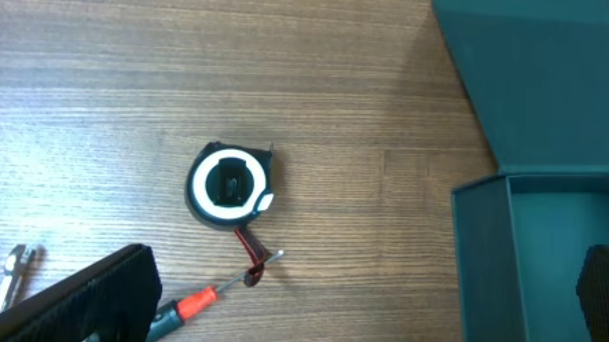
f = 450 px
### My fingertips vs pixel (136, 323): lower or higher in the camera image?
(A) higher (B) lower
A

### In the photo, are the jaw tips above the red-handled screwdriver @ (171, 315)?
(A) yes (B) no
A

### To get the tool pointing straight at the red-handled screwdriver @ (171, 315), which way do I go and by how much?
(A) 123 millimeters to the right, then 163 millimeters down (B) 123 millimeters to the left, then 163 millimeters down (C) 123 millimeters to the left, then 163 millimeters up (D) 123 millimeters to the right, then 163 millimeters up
B

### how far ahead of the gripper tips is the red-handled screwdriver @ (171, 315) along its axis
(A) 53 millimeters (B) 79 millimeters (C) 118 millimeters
C

